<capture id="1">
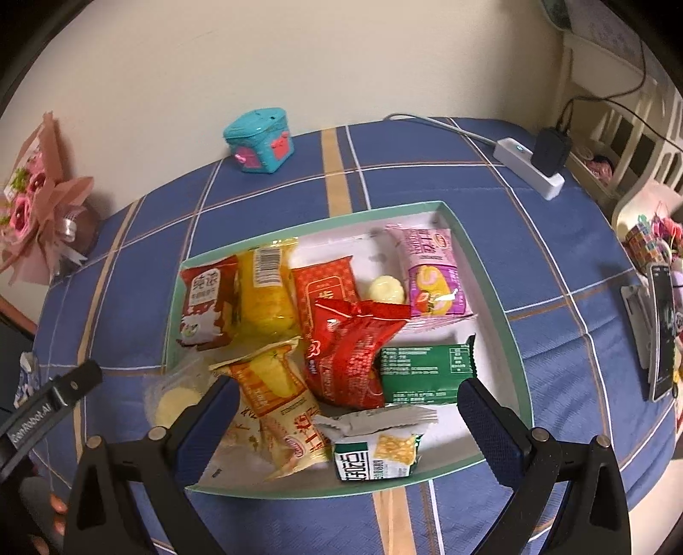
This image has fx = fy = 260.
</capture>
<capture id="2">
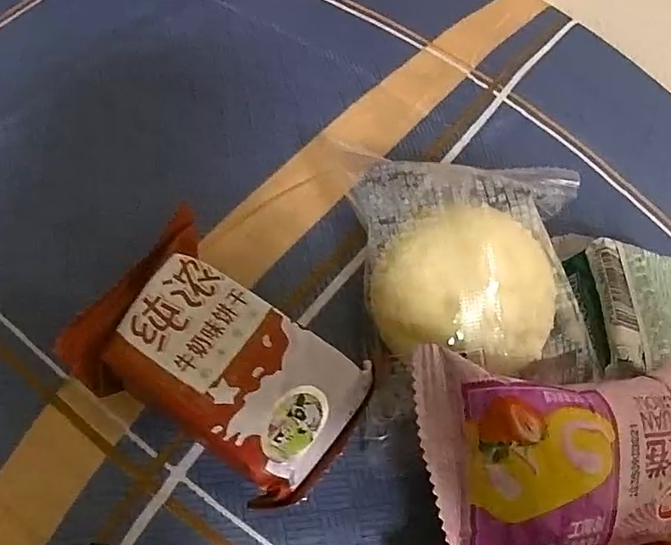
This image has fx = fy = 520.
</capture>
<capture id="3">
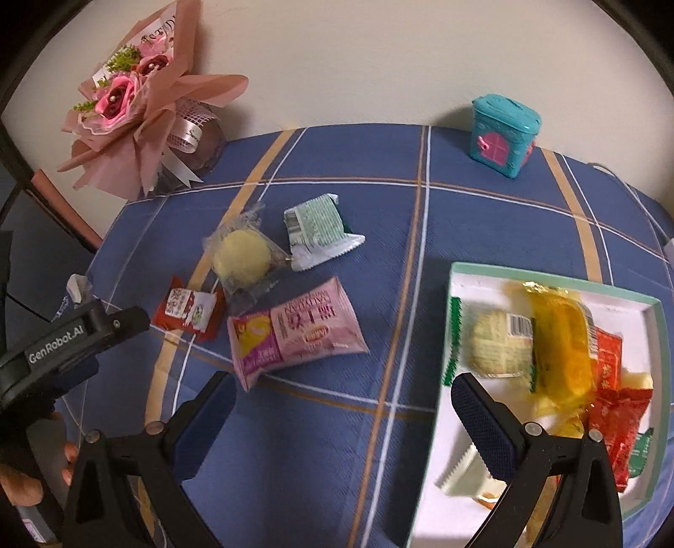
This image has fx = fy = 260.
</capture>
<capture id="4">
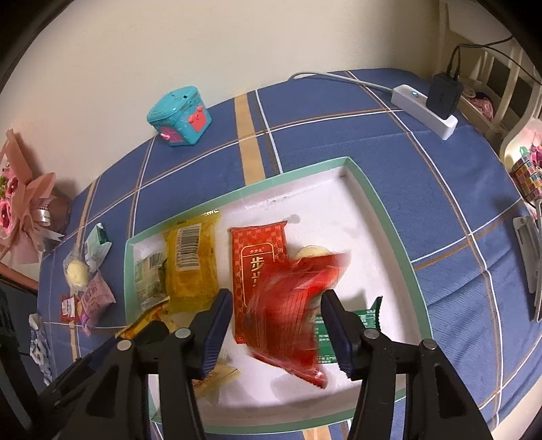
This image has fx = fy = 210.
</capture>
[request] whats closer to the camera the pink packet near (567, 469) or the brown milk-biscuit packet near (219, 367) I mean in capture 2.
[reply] the pink packet
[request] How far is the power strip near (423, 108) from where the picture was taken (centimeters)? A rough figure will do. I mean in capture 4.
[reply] 21 cm
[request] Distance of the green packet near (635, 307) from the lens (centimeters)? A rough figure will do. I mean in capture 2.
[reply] 16 cm
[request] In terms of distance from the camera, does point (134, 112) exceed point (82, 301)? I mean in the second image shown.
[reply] yes
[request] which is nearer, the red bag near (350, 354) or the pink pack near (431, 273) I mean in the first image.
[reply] the red bag
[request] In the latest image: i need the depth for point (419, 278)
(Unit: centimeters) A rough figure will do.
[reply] 16 cm
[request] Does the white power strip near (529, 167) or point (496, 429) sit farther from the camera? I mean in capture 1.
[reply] the white power strip near (529, 167)
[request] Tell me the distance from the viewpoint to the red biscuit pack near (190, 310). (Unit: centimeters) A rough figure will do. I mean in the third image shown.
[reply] 21 cm
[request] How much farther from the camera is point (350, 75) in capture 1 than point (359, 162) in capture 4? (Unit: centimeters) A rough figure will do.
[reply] 9 cm
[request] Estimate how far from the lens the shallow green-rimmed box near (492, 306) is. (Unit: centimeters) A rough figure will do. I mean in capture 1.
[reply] 19 cm
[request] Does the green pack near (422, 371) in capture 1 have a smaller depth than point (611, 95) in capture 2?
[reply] yes
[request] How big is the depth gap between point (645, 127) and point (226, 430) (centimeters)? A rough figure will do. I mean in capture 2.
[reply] 15 cm
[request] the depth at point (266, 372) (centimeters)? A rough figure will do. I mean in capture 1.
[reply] 15 cm
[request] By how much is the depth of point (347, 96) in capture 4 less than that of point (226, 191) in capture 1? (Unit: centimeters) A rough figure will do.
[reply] 7 cm
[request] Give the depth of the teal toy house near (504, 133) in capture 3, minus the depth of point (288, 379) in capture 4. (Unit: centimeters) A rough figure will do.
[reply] 5 cm
